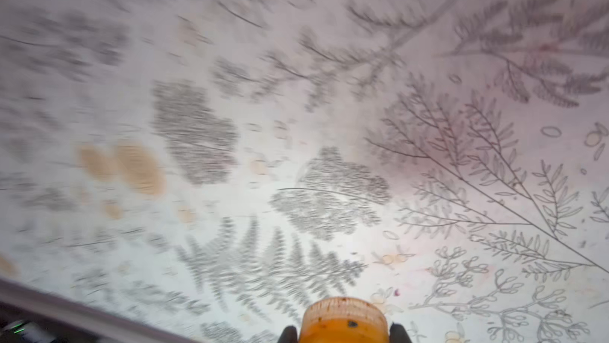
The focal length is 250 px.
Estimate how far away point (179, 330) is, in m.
0.241
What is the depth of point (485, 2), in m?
0.097
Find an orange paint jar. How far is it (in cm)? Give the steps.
Location: (345, 331)
Edge pixels: (299, 340), (388, 340)
Apparent span = 388 - 299 = 89 px
Real span ~ 2.9 cm
Distance from the camera = focal length * real span / apparent span = 250 * 2.9 / 89 = 8.1 cm
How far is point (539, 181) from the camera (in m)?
0.129
